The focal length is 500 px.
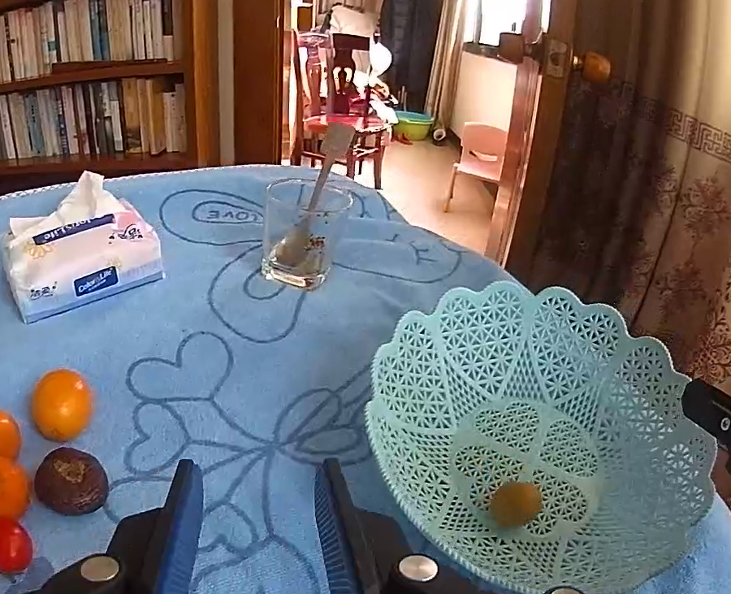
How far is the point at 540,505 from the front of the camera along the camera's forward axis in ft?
0.79

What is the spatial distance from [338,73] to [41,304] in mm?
2973

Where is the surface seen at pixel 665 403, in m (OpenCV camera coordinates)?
(0.199, 0.061, 0.278)

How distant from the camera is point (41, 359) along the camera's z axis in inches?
11.56

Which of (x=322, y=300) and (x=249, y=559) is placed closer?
(x=249, y=559)

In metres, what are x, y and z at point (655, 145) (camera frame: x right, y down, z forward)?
(0.586, -0.304, 0.836)

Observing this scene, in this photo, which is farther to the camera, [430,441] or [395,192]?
[395,192]

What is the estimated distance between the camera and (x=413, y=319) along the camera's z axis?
30.6 cm

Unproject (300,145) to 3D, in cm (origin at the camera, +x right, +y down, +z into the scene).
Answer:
(-36.1, -91.6, 291.4)

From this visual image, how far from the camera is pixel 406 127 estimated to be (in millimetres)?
4218

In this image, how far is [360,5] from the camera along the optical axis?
4446mm

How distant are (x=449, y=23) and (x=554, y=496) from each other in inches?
182.17

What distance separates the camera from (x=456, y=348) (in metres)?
0.33

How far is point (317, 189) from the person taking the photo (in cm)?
43.4

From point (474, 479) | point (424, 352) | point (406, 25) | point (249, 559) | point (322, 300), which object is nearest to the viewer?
point (249, 559)

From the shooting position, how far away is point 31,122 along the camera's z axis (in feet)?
3.78

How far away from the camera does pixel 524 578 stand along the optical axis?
0.20 meters

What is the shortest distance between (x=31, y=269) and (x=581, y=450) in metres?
0.41

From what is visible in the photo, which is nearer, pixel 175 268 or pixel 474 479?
pixel 474 479

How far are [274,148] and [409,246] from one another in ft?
3.45

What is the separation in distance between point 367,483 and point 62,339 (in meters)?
0.24

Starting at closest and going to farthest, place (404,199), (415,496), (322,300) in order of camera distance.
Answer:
1. (415,496)
2. (322,300)
3. (404,199)

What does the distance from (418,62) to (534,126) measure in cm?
409.2
